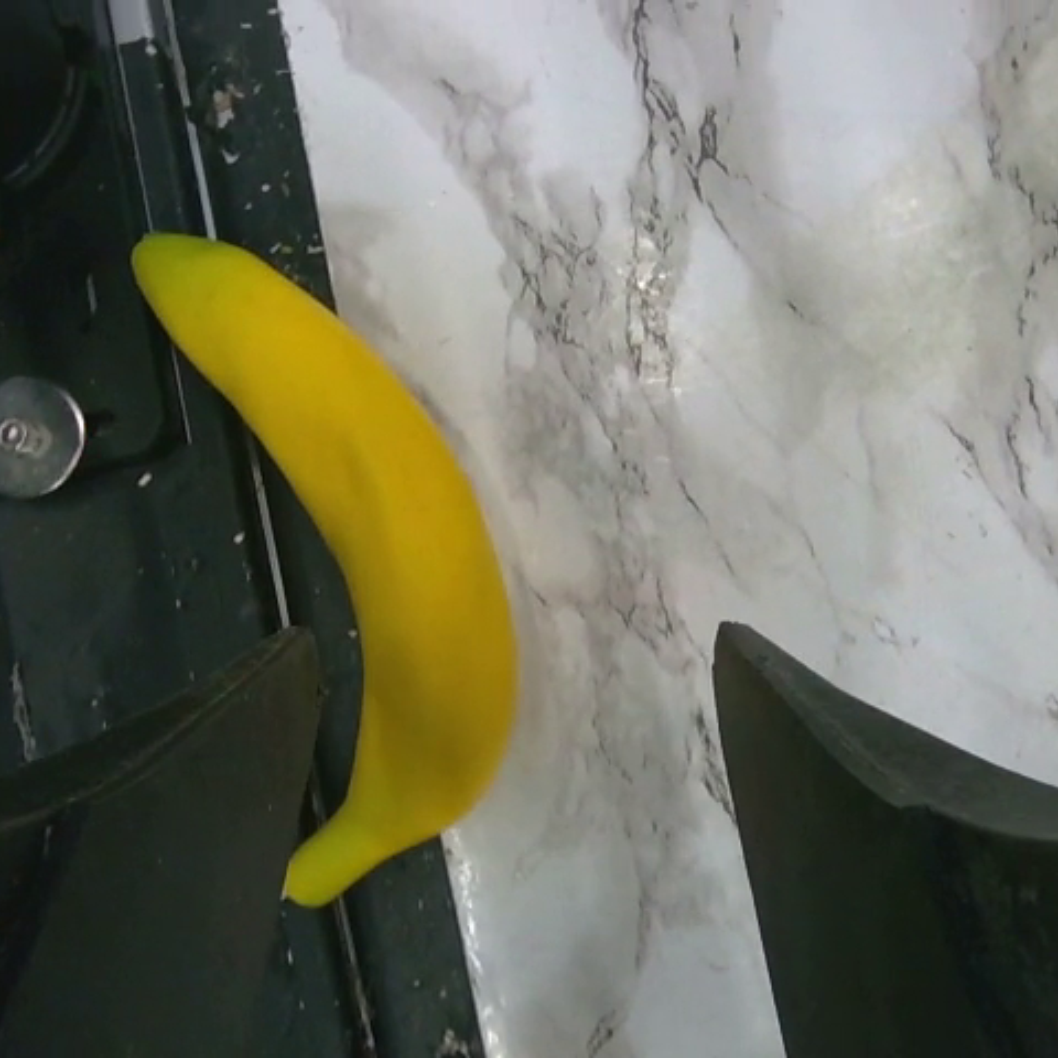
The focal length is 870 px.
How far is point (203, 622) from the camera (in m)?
0.212
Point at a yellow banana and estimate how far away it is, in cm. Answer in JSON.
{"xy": [373, 472], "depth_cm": 18.1}
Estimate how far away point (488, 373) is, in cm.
21.5
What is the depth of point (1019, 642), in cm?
20.6
